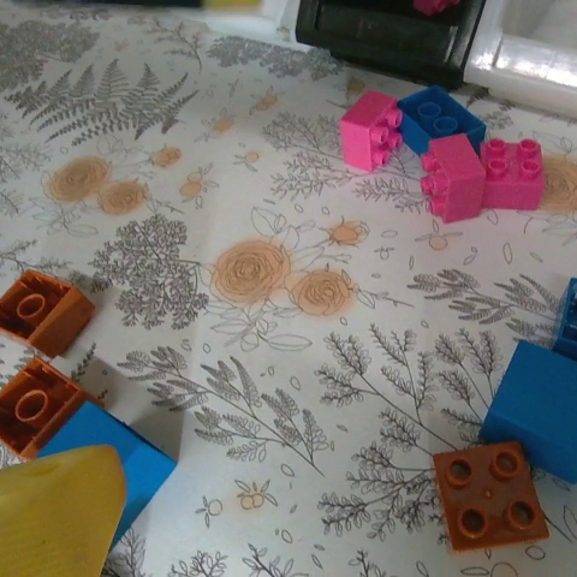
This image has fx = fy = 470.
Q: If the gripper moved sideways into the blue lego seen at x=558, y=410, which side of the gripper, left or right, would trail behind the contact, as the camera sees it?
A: Left
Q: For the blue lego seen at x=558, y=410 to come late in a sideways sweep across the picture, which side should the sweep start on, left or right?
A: Left
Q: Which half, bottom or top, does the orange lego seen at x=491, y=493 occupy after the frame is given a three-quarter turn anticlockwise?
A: Bottom
